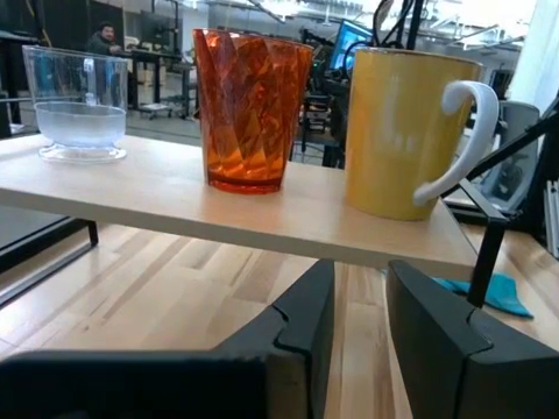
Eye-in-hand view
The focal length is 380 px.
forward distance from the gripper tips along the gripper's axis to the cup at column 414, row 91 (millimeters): 164
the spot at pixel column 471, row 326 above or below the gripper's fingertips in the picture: below
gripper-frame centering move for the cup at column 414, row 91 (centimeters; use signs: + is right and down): 4, -5
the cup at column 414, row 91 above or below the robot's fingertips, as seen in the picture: above
